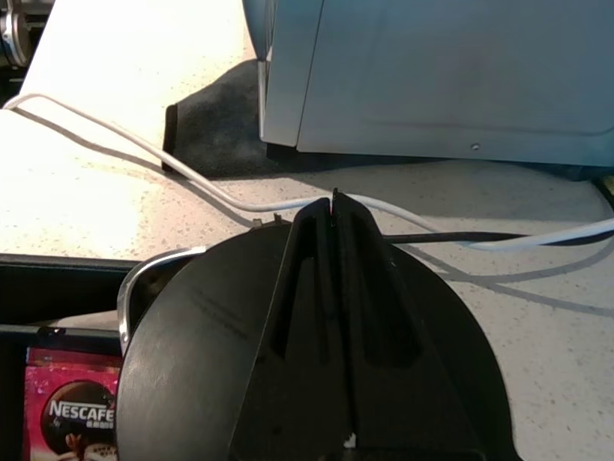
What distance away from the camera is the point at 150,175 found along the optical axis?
41.1 cm

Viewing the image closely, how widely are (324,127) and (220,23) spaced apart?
0.23 metres

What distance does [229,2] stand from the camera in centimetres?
54.5

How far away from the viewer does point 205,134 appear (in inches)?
15.86

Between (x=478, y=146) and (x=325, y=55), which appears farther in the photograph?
(x=478, y=146)

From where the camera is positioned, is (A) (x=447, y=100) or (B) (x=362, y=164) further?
(B) (x=362, y=164)

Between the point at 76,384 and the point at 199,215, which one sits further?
the point at 199,215

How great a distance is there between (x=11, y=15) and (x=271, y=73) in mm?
979

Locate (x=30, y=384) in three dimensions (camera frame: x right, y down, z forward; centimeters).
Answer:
(-14.8, 8.2, 25.3)

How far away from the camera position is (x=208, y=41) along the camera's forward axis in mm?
507

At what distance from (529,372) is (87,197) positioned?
14.49 inches

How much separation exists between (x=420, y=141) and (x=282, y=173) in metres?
0.12

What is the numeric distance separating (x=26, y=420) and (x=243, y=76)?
1.038 feet

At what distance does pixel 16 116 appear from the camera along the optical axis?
16.64 inches

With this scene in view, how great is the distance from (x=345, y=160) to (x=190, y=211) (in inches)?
5.65

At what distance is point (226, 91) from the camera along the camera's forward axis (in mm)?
419

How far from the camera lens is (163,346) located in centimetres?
11.8

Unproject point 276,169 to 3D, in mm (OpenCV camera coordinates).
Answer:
(-27, -54, 422)

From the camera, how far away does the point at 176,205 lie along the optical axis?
39.9cm

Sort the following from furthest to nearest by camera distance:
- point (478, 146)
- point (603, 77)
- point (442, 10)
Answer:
point (478, 146) → point (603, 77) → point (442, 10)

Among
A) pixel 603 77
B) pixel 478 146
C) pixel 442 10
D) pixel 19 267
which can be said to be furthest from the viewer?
pixel 478 146

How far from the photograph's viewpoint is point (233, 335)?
4.74 inches

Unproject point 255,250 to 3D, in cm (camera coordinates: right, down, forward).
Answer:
(-1.5, 0.6, 14.3)
